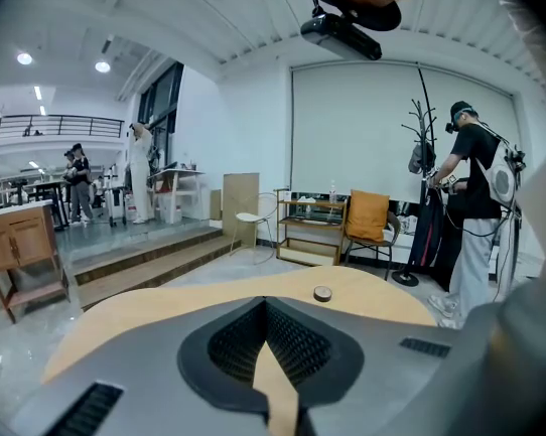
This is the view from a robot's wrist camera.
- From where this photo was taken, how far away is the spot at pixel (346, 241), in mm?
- Close to 1690 mm.
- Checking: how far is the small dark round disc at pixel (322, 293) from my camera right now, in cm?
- Looks like 41.8 cm.
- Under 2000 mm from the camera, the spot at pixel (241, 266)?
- yes
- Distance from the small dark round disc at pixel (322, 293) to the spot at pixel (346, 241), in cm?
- 145.3 cm or so.
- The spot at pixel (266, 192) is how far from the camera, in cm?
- Its depth is about 199.7 cm.
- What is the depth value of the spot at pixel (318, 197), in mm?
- Close to 1921 mm.
